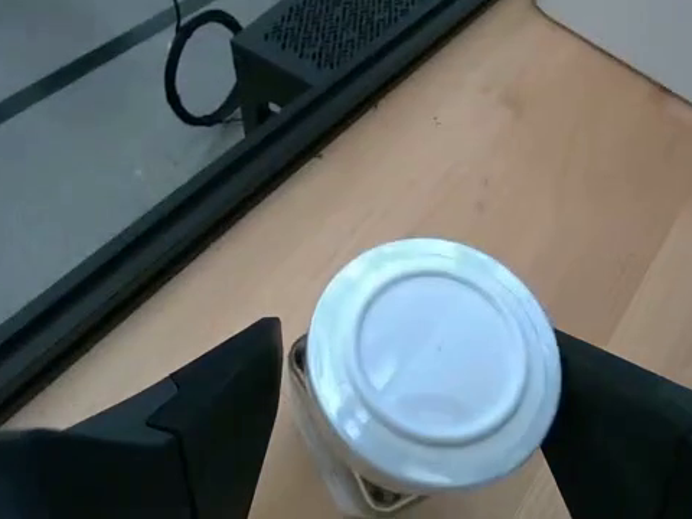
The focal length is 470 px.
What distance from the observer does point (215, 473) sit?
7.0 centimetres

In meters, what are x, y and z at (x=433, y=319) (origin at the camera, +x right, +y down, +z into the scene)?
(0.015, 0.010, 0.078)

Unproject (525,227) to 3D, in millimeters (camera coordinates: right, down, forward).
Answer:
(83, -15, 215)

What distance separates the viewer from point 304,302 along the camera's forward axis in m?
0.189

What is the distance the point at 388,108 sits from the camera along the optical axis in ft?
0.792

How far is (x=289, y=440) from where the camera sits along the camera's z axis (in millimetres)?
164

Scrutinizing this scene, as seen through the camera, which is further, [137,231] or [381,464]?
[137,231]

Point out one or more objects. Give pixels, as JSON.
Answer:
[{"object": "white-lidded little glass spice jar", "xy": [424, 366]}]

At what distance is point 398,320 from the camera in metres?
0.077

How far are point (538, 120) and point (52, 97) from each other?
1.414 meters

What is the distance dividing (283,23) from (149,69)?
898 millimetres

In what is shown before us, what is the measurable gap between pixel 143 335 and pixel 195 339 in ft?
0.064

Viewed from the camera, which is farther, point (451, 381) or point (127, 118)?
point (127, 118)

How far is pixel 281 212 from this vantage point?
0.681 feet

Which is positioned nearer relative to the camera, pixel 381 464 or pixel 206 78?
pixel 381 464

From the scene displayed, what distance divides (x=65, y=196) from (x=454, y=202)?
1.186 metres

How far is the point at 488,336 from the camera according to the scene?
0.077 m

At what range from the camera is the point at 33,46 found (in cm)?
135.1
